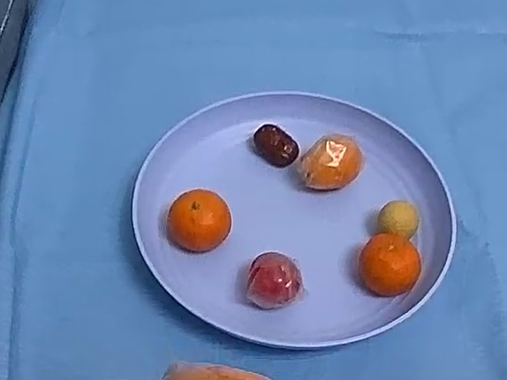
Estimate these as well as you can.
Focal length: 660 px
answer left or right: which way must the yellow fruit near x=397, y=215 move to be horizontally centred in the image?
=> left
For the yellow fruit near x=397, y=215, the stationary target, which direction must the plate near x=206, y=151 be moved horizontally in the image?
=> right
With the yellow fruit near x=397, y=215 as the fixed target, is the dark brown date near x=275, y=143 moved down or up in the image?
=> down
Pretend the robot grabs the yellow fruit near x=397, y=215 and brings it to the dark brown date. Does the gripper carry it left or right in the frame?
=> left
The yellow fruit near x=397, y=215 stays where it is. Does the plate near x=206, y=151 need to move up or down in the image to get there?
=> down
Is the plate near x=206, y=151 narrow enough to fit in the gripper, which opens to 10 inches?
=> Yes.
